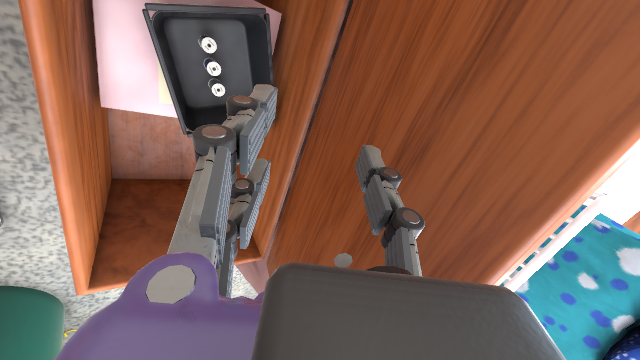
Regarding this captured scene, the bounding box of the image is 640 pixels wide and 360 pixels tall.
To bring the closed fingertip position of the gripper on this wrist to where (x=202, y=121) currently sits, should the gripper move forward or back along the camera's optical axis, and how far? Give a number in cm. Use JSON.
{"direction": "forward", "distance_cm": 39.1}

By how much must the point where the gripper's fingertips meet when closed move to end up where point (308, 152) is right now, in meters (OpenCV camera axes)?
(-0.023, -0.049, 0.354)

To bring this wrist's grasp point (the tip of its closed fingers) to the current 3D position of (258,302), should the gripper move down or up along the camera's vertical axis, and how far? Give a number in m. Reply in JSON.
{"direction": "down", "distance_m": 0.036}

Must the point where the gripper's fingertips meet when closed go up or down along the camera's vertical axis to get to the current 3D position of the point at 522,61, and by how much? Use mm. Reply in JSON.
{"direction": "up", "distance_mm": 78}

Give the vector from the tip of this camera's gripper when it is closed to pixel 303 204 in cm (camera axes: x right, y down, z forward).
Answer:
(-3.3, 6.4, 34.9)

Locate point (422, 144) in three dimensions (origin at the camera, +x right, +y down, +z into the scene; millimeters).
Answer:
(109, -38, 248)

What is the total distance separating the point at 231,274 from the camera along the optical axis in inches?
4.28

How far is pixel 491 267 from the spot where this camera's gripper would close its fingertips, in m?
0.158

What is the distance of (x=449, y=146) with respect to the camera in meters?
0.221

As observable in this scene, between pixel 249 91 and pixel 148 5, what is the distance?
0.268 metres

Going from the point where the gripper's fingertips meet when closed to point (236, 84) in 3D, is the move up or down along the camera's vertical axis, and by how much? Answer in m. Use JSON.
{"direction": "up", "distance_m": 0.233}

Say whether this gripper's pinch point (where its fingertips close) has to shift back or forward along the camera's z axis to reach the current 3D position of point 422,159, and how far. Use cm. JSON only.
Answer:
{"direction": "forward", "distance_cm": 9.2}

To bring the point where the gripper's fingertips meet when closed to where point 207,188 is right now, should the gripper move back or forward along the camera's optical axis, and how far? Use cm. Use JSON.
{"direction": "back", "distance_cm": 9.0}

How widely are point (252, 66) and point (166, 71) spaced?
0.693 ft

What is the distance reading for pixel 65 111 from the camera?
13.05 inches

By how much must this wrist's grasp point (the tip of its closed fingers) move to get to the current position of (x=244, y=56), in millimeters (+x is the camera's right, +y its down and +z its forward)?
(-183, -291, 418)

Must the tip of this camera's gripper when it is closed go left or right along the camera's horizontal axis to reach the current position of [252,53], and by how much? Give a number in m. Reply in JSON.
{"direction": "left", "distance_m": 0.160}

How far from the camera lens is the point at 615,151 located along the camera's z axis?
13.3cm

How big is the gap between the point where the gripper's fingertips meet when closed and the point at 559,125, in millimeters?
163

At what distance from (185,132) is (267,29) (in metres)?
0.274
